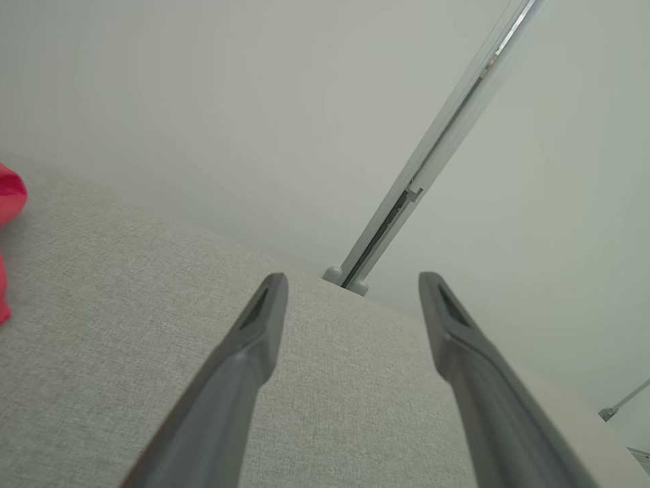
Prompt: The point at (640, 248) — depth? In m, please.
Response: 0.760 metres.

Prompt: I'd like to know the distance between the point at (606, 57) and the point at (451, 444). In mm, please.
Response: 769 millimetres.

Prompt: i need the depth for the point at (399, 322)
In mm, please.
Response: 475 millimetres.

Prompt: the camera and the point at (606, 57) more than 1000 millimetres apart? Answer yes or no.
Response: No.

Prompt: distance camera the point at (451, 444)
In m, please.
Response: 0.299 metres.

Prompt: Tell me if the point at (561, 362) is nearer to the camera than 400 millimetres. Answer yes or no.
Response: No.

